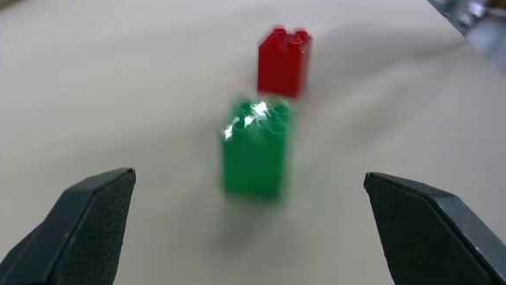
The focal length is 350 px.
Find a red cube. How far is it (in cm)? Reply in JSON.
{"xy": [283, 53], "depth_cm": 25.4}
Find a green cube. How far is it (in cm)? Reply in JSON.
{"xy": [255, 133], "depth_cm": 16.4}
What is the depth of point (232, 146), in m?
0.170
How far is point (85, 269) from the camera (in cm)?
6.7
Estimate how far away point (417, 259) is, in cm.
7.5
